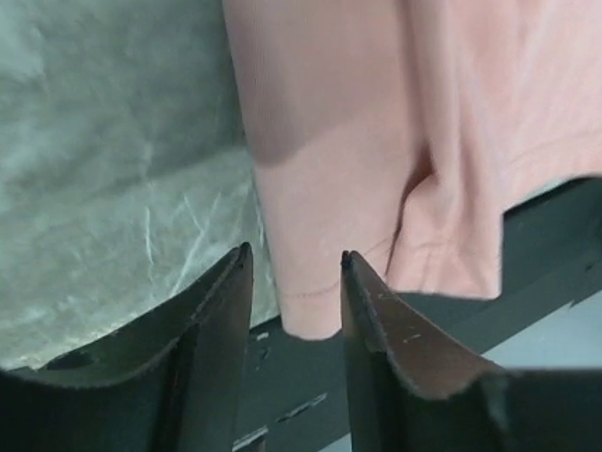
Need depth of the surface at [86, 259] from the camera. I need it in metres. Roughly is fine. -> 0.18 m
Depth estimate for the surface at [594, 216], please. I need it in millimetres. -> 339 mm
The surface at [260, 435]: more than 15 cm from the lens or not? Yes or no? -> yes
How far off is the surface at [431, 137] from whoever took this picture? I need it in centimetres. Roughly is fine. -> 20 cm
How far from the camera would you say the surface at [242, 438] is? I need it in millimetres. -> 276 mm
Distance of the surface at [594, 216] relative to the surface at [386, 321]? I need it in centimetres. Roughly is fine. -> 30 cm
